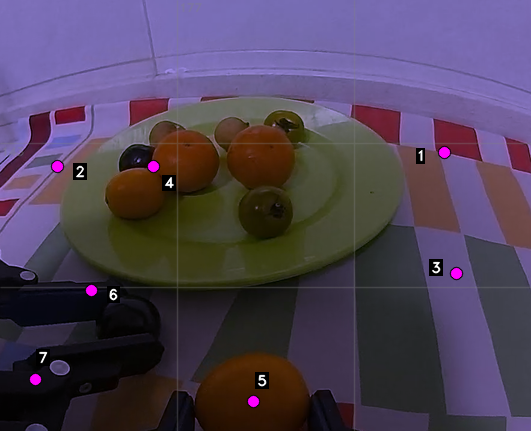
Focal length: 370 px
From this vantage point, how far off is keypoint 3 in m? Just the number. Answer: 0.179
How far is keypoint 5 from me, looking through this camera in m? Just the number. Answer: 0.100
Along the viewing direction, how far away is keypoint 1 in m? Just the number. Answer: 0.286
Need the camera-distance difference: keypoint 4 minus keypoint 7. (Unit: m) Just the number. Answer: 0.136
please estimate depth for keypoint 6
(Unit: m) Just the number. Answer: 0.144
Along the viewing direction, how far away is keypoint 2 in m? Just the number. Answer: 0.301
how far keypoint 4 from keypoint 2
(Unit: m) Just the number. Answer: 0.143
